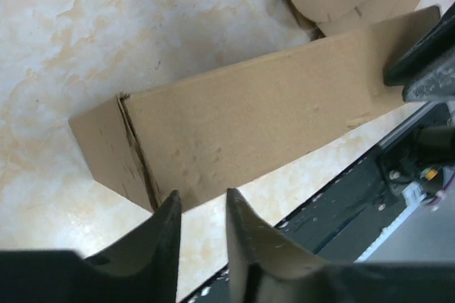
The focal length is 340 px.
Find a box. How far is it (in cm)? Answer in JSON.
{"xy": [191, 136], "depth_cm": 16.2}
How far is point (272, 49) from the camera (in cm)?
41.4
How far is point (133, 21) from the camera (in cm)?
33.5
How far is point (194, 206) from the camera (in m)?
0.16
